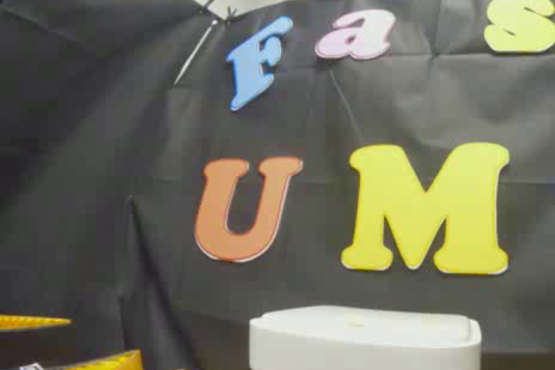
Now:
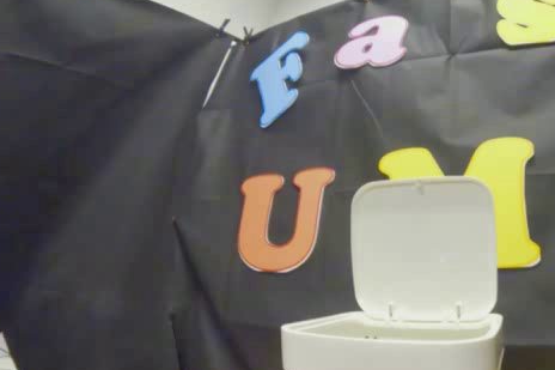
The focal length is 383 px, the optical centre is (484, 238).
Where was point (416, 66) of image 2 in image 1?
[398, 63]
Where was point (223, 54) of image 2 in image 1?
[202, 32]
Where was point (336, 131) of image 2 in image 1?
[308, 121]
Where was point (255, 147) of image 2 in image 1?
[222, 130]
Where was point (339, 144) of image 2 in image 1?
[309, 134]
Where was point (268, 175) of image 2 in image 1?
[233, 160]
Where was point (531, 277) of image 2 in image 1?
[497, 284]
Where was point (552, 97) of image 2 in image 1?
[531, 107]
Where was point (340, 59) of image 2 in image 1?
[321, 48]
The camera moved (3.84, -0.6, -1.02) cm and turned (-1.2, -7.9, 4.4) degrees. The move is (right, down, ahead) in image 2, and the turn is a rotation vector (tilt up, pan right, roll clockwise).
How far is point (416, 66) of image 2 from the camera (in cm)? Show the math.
Match in image 1: (398, 63)
Lens distortion: too large to triangulate
Estimated depth ≈ 88.9 cm
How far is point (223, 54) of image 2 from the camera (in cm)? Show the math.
Match in image 1: (202, 32)
Lens distortion: too large to triangulate
Estimated depth ≈ 105.0 cm
